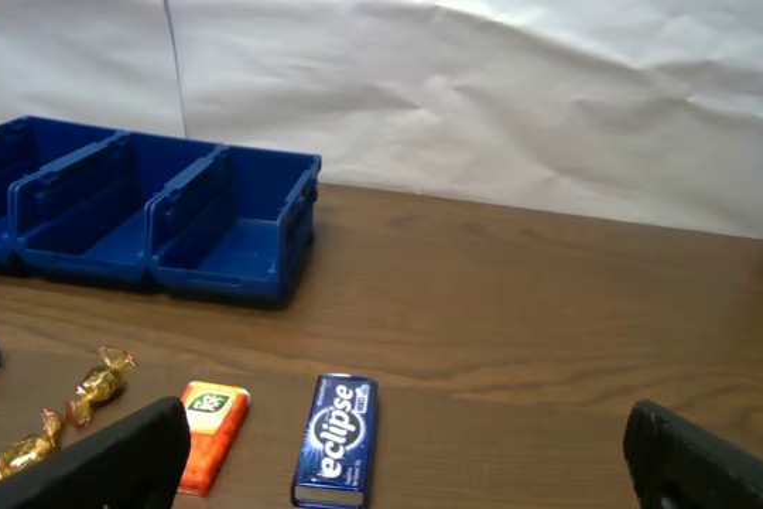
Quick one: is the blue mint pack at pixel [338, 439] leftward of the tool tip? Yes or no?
Yes
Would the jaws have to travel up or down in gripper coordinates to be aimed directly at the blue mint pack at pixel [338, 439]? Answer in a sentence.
In the gripper frame, the vertical direction toward the blue mint pack at pixel [338, 439] is down.
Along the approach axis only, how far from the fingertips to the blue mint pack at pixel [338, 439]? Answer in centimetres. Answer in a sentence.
The axial distance from the jaws to the blue mint pack at pixel [338, 439] is 10.2 cm.
